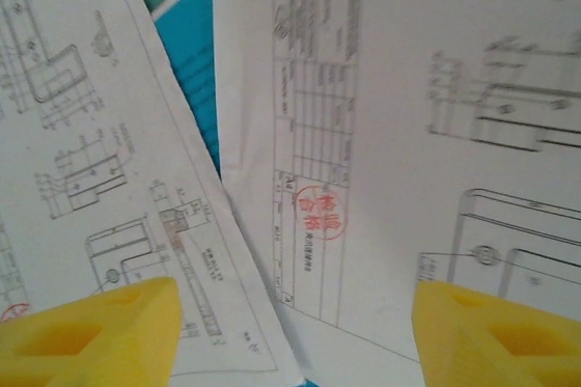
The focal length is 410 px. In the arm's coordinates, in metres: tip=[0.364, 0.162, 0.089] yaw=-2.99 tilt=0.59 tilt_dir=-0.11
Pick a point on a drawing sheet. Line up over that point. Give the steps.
Drawing sheet: at (422, 42)
Spot straight below the gripper: (405, 190)
Error right in the picture ≈ 0.003 m
Error up in the picture ≈ 0.054 m
Picture right, in the arm's axes = (cos(yaw), sin(yaw)) = (cos(-2.99), sin(-2.99)) = (-0.989, -0.151)
Picture up, in the arm's axes = (-sin(yaw), cos(yaw)) = (0.151, -0.989)
Move = error right × picture right + error up × picture up = 0.003 × (-0.989, -0.151) + 0.054 × (0.151, -0.989) = (0.005, -0.054) m
New position = tip + move = (0.364, 0.162) + (0.005, -0.054) = (0.369, 0.108) m
Length of the move = √(0.005² + (-0.054)²) = 0.054 m
Lined up already (within 0.02 m)? 0.054 ≥ 0.02, so no
